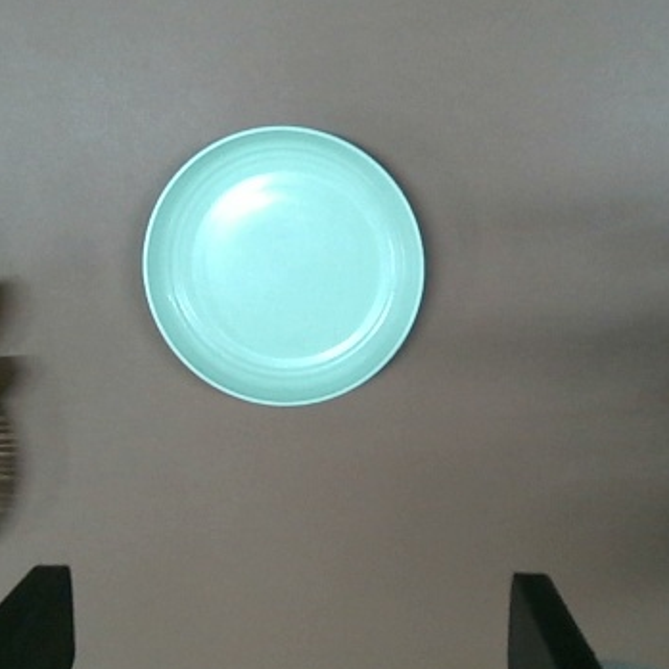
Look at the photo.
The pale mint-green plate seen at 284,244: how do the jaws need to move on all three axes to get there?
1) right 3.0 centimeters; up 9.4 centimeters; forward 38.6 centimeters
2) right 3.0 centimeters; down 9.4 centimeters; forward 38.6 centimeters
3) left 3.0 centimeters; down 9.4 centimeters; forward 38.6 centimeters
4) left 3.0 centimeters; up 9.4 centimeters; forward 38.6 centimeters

4

